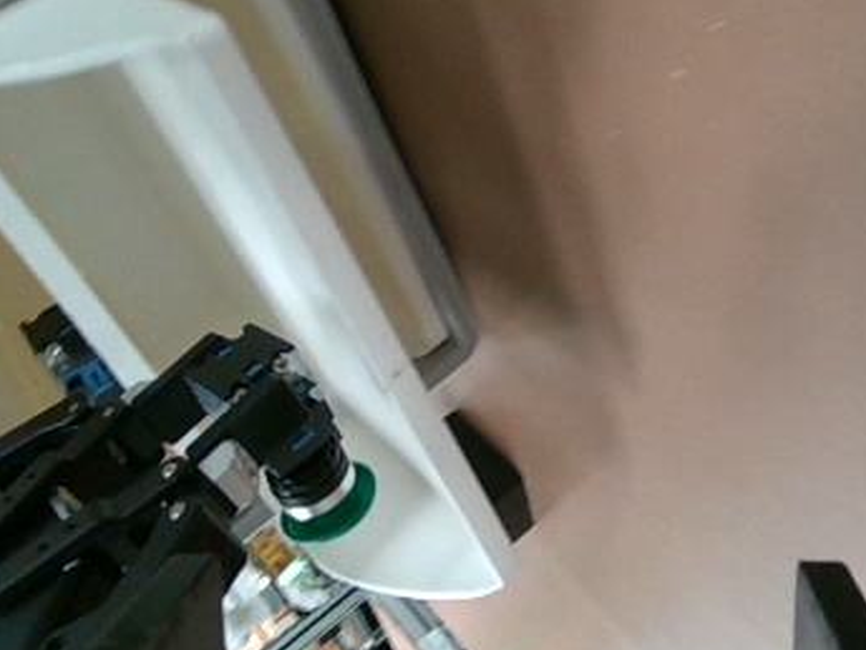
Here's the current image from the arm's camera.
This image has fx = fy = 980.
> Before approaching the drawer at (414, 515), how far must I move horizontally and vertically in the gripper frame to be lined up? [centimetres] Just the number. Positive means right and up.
-5.8, -7.9
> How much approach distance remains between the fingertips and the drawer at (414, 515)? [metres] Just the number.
0.259
